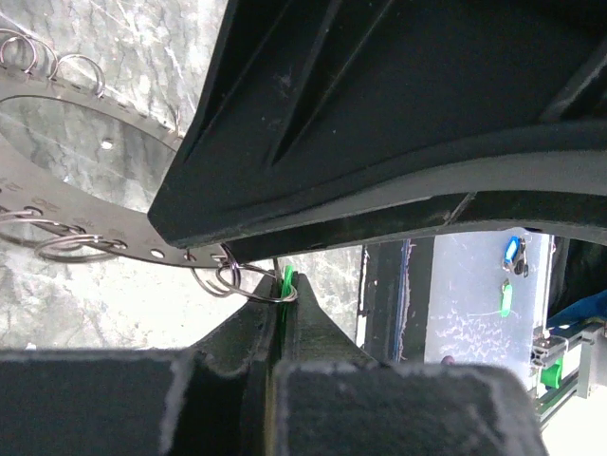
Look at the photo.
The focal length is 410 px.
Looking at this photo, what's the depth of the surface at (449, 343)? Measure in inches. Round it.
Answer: 20 in.
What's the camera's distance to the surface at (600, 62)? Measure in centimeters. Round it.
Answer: 5 cm.
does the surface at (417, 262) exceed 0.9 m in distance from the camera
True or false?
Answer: False.
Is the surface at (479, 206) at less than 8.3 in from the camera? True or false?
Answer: True.
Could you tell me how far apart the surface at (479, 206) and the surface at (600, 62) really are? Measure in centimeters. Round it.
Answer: 5 cm.
